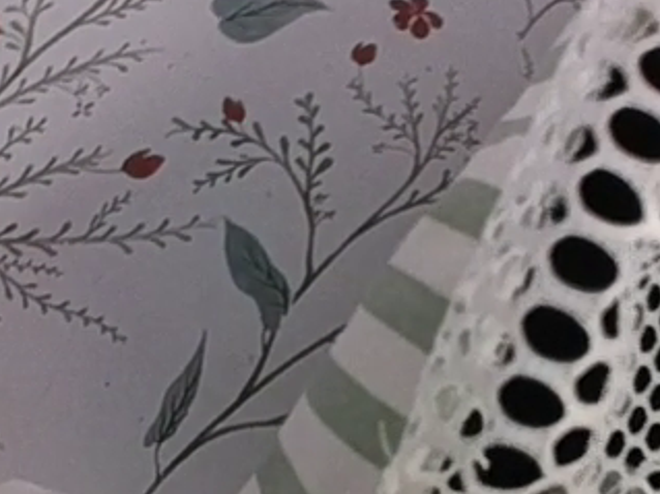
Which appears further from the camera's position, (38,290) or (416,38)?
(416,38)

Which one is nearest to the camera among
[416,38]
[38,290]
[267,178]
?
[38,290]

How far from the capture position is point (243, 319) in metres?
0.166

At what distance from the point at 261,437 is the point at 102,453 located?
0.122ft

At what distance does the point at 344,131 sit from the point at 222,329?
6.2 cm

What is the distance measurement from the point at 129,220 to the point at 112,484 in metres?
0.062

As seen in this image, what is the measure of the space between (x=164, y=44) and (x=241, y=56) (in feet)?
0.069

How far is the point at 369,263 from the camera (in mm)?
177

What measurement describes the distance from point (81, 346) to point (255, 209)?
54mm

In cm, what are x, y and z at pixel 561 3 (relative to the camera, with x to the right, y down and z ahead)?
(7.7, -8.5, 22.2)

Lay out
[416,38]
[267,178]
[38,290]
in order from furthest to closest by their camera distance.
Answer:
[416,38] → [267,178] → [38,290]

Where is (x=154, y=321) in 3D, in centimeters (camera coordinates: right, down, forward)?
(-4.1, 1.7, 16.1)

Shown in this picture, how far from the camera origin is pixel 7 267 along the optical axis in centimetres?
15.6

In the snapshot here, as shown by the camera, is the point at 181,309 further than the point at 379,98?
No

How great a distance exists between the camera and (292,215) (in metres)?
0.176

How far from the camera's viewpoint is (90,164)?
0.551 feet

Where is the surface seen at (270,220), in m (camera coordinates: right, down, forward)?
(-0.015, -0.007, 0.175)

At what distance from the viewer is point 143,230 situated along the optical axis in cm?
16.6

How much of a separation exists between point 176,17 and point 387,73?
6.1 cm

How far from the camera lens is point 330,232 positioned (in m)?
0.178

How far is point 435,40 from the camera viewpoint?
0.203m

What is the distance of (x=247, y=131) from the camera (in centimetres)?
18.0
